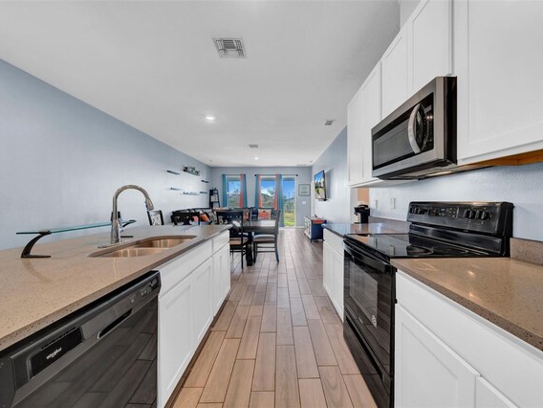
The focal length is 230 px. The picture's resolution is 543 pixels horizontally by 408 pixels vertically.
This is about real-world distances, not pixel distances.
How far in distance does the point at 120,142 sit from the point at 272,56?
343cm

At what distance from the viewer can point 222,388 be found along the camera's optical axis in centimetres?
148

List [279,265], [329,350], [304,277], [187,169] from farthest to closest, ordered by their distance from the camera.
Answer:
[187,169] > [279,265] > [304,277] > [329,350]

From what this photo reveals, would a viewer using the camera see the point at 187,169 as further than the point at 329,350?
Yes

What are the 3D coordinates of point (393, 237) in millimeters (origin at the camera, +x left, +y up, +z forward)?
(-919, -248, 1657)

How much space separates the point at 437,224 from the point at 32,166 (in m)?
4.06

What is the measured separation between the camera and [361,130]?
80.0 inches

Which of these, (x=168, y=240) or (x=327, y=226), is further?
(x=327, y=226)

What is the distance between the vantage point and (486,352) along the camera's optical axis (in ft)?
1.92

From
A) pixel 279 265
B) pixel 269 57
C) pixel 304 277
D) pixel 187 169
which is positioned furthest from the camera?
pixel 187 169

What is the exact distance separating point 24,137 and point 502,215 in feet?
13.9

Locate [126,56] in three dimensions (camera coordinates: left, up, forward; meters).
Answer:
(1.42, 1.44, 2.29)

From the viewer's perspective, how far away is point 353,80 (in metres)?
2.61

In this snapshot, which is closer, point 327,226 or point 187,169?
point 327,226

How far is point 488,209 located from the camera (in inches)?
42.8

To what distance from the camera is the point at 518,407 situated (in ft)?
1.63

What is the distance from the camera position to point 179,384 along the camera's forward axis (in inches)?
59.2

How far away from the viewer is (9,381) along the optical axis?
0.53 meters

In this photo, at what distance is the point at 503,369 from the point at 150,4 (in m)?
2.60

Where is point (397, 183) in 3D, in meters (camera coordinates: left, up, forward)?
(-1.16, 0.19, 2.02)

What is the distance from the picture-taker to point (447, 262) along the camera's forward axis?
0.97 meters

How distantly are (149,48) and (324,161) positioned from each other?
505 cm

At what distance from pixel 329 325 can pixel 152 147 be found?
518 centimetres
